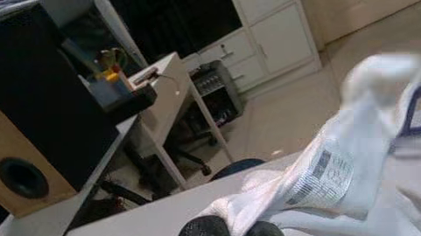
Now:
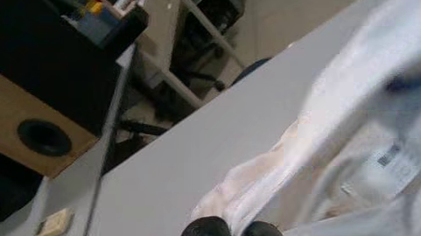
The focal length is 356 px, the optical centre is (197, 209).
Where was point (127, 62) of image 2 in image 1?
[126, 129]
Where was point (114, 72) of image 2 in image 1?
[111, 136]
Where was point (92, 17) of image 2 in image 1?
[105, 83]
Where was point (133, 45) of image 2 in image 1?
[135, 117]
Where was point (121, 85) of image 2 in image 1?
[114, 148]
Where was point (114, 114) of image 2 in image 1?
[99, 173]
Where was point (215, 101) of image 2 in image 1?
[198, 188]
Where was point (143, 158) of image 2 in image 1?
[115, 223]
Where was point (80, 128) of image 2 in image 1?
[61, 178]
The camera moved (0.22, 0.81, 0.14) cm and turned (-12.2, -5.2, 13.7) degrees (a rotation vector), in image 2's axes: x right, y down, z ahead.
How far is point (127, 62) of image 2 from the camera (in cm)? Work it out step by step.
Match in image 1: (126, 129)
Lens distortion: small
With the camera's turn undone = (126, 129) rotated by (12.2, 5.2, -13.7) degrees = (128, 64)
Shift in y = 64 − 62 = 2 px, too small to triangulate
Depth by eye ≈ 89.3 cm
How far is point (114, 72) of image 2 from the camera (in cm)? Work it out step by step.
Match in image 1: (111, 136)
Lens distortion: small
With the camera's turn undone = (111, 136) rotated by (12.2, 5.2, -13.7) degrees = (115, 76)
Shift in y = 76 − 72 = 4 px, too small to triangulate
Depth by eye ≈ 85.1 cm
